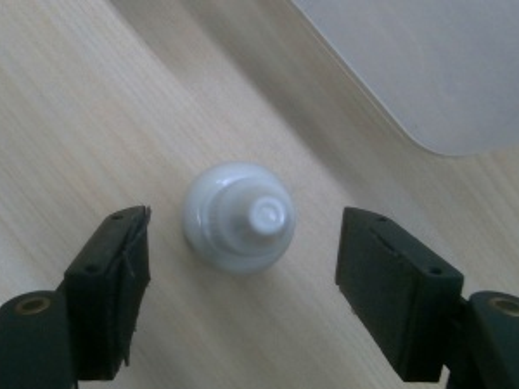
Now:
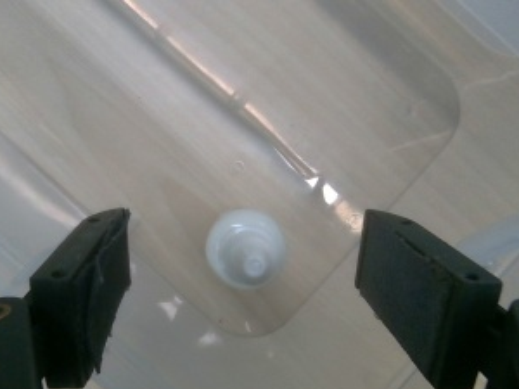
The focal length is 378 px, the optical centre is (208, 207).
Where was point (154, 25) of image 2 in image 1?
out of view
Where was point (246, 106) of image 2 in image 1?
out of view
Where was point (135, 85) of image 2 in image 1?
out of view
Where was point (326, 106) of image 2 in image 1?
out of view
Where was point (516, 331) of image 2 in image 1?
on the gripper
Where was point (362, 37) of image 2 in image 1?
out of view
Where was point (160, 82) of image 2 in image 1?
out of view
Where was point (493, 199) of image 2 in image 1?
out of view
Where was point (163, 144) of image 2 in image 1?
out of view
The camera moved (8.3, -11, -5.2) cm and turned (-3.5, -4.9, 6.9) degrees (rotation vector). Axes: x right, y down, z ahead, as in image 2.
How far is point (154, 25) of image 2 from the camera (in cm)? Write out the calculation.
Same point in image 1: out of view, so can't triangulate
Depth by eye ≈ 19.4 cm
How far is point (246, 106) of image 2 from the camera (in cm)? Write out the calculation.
Same point in image 1: out of view, so can't triangulate
Depth by eye ≈ 19.4 cm
